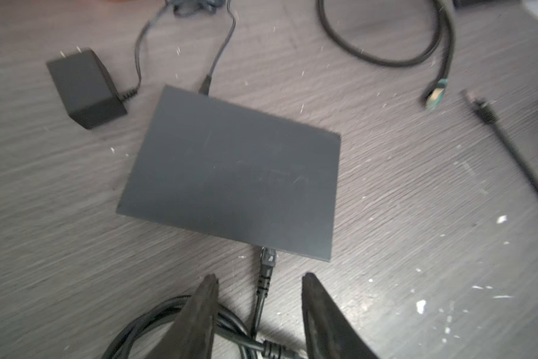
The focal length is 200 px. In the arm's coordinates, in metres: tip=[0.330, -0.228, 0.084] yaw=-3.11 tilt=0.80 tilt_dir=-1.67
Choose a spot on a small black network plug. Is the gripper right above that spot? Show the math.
Small black network plug: pixel (267, 256)
Spot straight below the gripper: (243, 269)
Gap right in the picture ≈ 0.017 m
Gap up in the picture ≈ 0.009 m
Picture right, in the arm's axes = (cos(yaw), sin(yaw)) = (cos(-3.11), sin(-3.11)) = (-1.000, -0.032)
Picture up, in the arm's axes = (-sin(yaw), cos(yaw)) = (0.032, -1.000)
Move = gap right * picture right + gap up * picture up = 0.017 * (-1.000, -0.032) + 0.009 * (0.032, -1.000) = (-0.017, -0.010) m
Goal = tip + move = (0.330, -0.228) + (-0.017, -0.010) = (0.313, -0.238) m
Distance to move = sqrt((-0.017)^2 + (-0.010)^2) = 0.01972 m
Lined up (within 0.02 m)? 0.01972 < 0.02, so yes
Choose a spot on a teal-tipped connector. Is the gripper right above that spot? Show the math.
Teal-tipped connector: pixel (434, 96)
Spot straight below the gripper: (243, 269)
Gap right in the picture ≈ 0.216 m
Gap up in the picture ≈ 0.167 m
Picture right, in the arm's axes = (cos(yaw), sin(yaw)) = (cos(-3.11), sin(-3.11)) = (-1.000, -0.032)
Picture up, in the arm's axes = (-sin(yaw), cos(yaw)) = (0.032, -1.000)
Move = gap right * picture right + gap up * picture up = 0.216 * (-1.000, -0.032) + 0.167 * (0.032, -1.000) = (-0.211, -0.174) m
Goal = tip + move = (0.330, -0.228) + (-0.211, -0.174) = (0.119, -0.402) m
Distance to move = sqrt((-0.211)^2 + (-0.174)^2) = 0.273 m
Lined up (within 0.02 m)? 0.273 >= 0.02, so no
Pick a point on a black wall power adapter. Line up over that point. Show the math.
Black wall power adapter: pixel (85, 87)
Spot straight below the gripper: (243, 269)
Gap right in the picture ≈ -0.129 m
Gap up in the picture ≈ 0.127 m
Picture right, in the arm's axes = (cos(yaw), sin(yaw)) = (cos(-3.11), sin(-3.11)) = (-1.000, -0.032)
Picture up, in the arm's axes = (-sin(yaw), cos(yaw)) = (0.032, -1.000)
Move = gap right * picture right + gap up * picture up = -0.129 * (-1.000, -0.032) + 0.127 * (0.032, -1.000) = (0.133, -0.123) m
Goal = tip + move = (0.330, -0.228) + (0.133, -0.123) = (0.463, -0.351) m
Distance to move = sqrt(0.133^2 + (-0.123)^2) = 0.181 m
Lined up before the move (within 0.02 m)? 0.181 >= 0.02, so no
